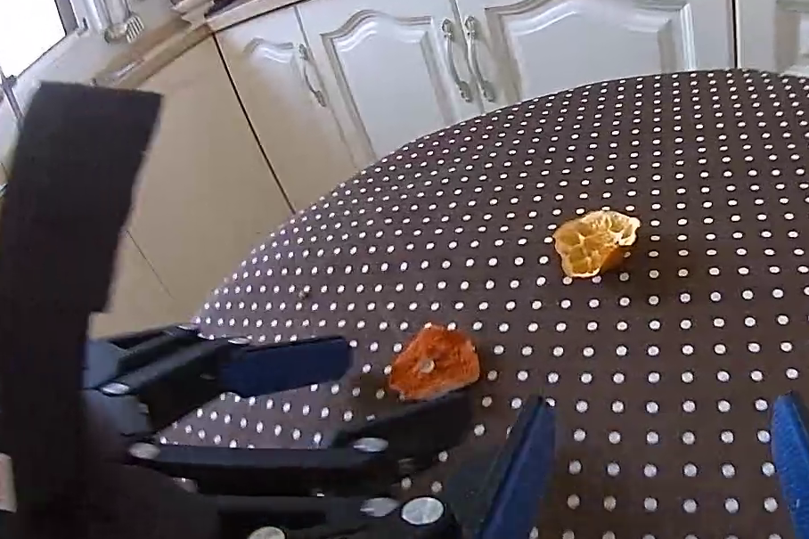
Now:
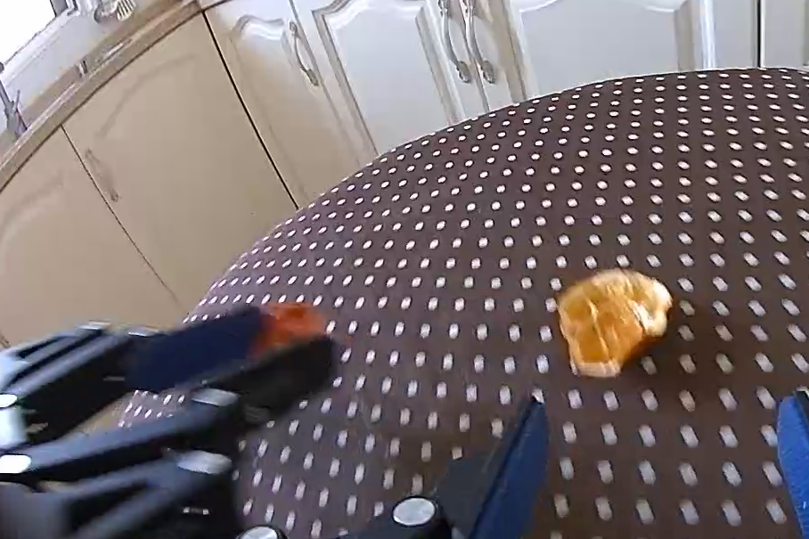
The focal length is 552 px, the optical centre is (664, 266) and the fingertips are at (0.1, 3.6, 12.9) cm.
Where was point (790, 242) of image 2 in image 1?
[774, 231]
